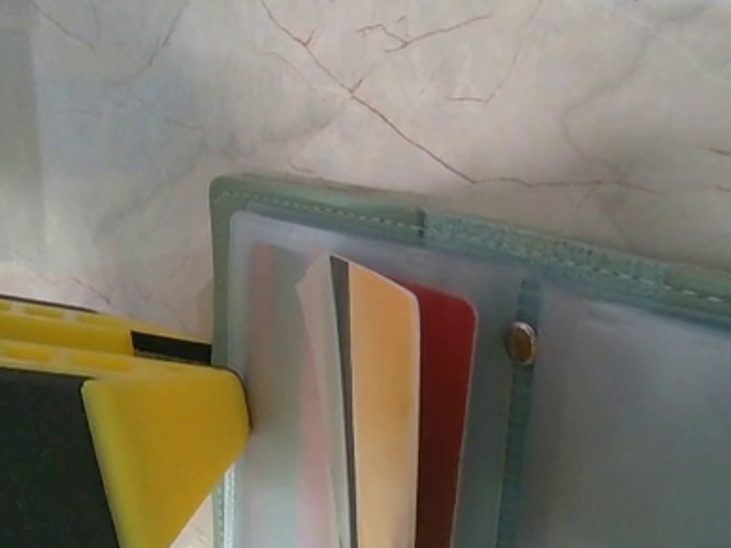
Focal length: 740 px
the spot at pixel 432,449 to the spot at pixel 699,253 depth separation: 3.2 cm
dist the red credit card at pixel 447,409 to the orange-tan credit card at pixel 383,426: 1.2 cm
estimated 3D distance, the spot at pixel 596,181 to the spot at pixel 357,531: 7.4 cm
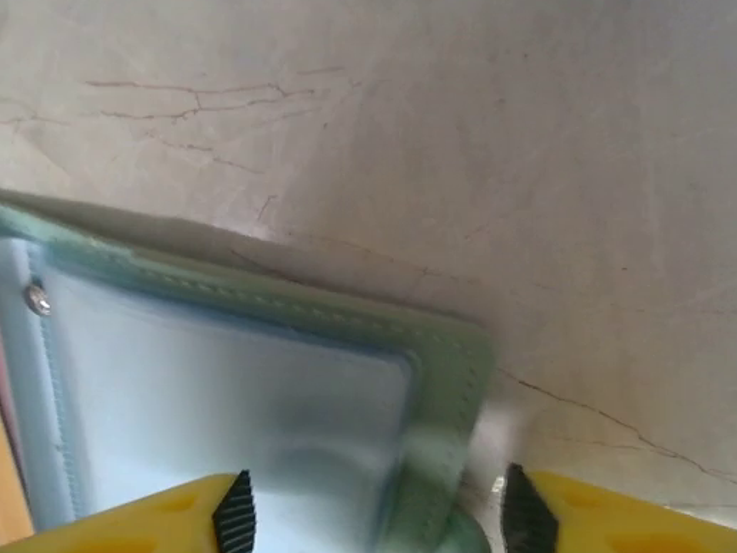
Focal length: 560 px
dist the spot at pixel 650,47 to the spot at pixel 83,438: 11.6 cm
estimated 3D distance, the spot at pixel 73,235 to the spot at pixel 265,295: 3.5 cm
